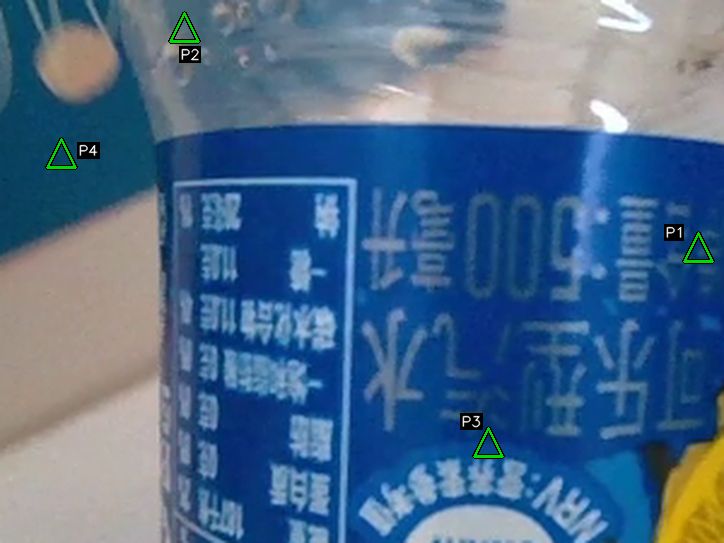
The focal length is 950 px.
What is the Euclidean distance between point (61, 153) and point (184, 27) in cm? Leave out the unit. 43.0
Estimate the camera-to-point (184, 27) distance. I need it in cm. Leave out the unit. 6.9
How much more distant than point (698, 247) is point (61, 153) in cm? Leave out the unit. 42.0
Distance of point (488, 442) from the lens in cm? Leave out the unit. 5.3
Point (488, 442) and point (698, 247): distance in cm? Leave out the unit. 1.7
